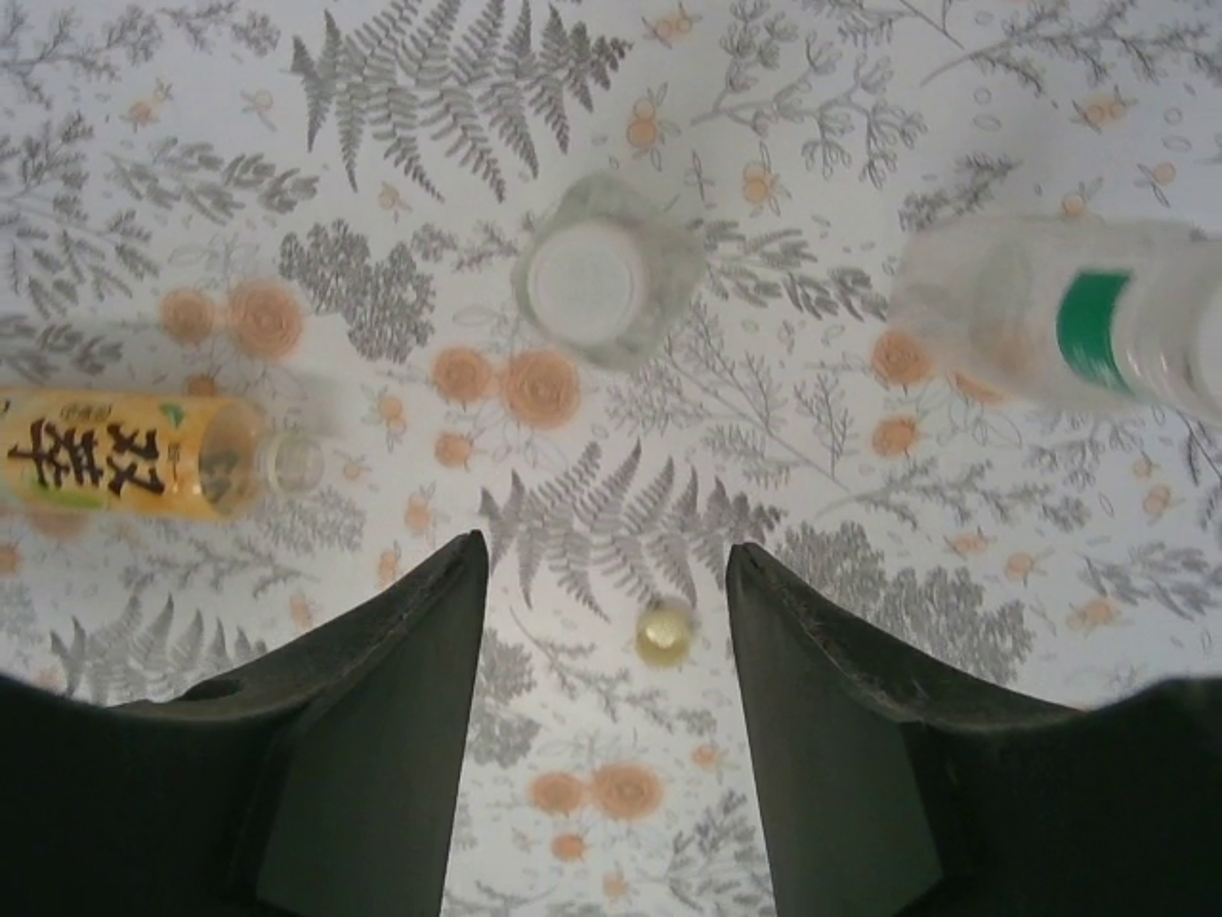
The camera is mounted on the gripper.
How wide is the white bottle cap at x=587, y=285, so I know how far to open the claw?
About 1.3 in across.
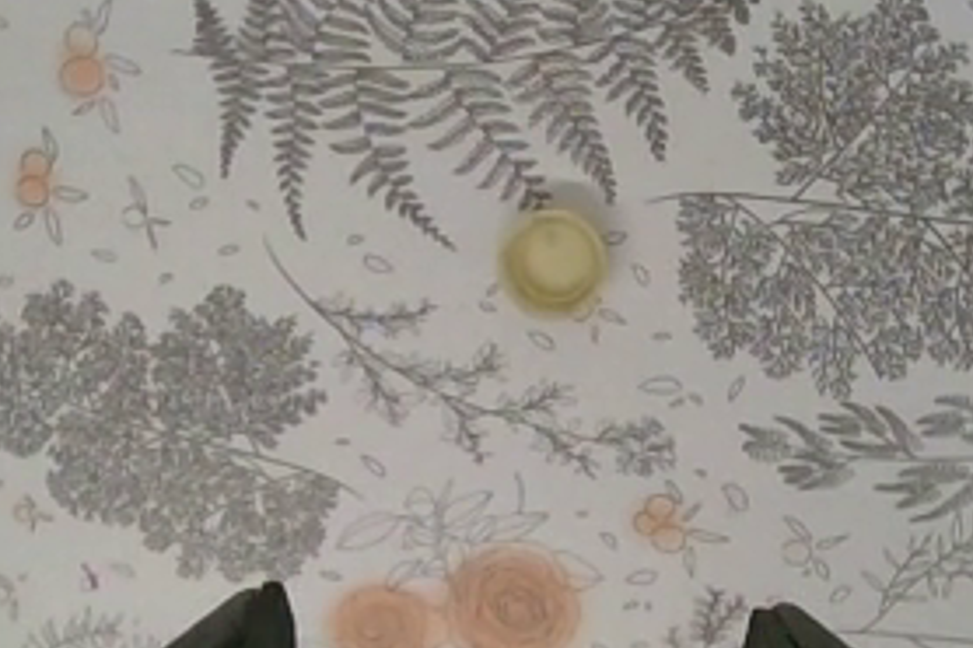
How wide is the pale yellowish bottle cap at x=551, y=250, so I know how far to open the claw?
About 1.2 in across.
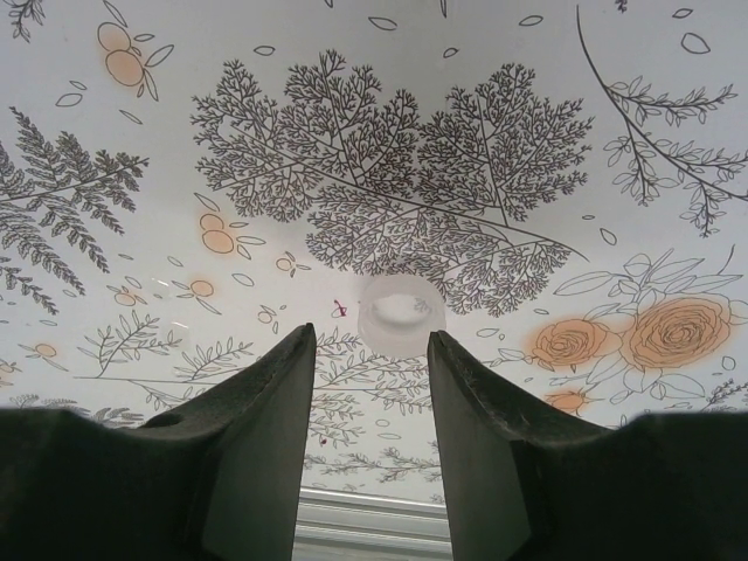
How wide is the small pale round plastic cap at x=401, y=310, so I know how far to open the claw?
About 1.3 in across.
